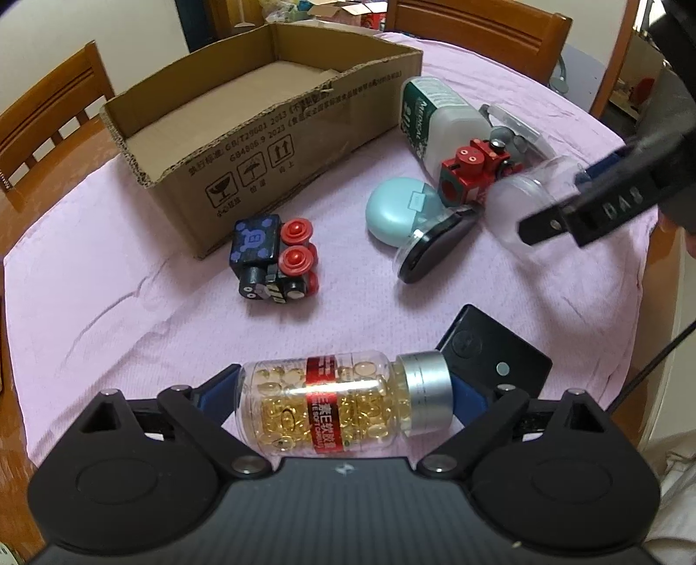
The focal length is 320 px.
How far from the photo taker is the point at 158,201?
154 millimetres

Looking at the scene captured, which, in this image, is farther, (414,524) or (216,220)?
(216,220)

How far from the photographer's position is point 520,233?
0.175m

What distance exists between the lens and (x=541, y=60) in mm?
363

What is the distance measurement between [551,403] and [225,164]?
0.197 meters

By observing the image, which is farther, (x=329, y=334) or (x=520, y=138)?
(x=520, y=138)

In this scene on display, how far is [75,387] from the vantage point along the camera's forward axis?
163mm

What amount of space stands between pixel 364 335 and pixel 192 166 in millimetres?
137

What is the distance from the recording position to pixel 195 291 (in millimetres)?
198

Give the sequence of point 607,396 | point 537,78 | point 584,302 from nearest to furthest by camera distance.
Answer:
point 607,396 → point 584,302 → point 537,78

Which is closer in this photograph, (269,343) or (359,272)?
(269,343)

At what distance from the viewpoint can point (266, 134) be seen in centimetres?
18.0

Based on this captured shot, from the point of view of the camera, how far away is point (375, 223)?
0.659ft

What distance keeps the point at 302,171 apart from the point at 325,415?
17.7 centimetres

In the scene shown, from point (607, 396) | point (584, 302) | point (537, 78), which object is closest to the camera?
point (607, 396)

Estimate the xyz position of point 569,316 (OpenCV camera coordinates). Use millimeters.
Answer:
(153, 16, 180)

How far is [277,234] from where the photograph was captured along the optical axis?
0.606ft

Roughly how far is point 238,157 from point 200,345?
11.6 cm

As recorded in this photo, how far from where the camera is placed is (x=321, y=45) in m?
0.296

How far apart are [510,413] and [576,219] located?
0.299 feet

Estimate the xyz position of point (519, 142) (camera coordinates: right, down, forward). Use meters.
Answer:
(0.145, -0.124, 0.218)

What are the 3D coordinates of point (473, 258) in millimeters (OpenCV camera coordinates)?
(87, -22, 204)

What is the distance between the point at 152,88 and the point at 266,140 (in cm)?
24.3
